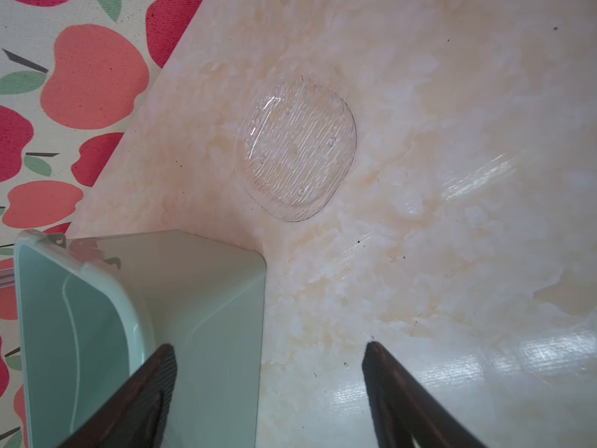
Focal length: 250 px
<question>Which way to the mint-green plastic bin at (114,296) from the tool tip, left or right?</question>
<answer>Left.</answer>
<question>How far is it, along the gripper's heading, from the fingertips to the mint-green plastic bin (cm)?</question>
<answer>Roughly 6.7 cm.</answer>
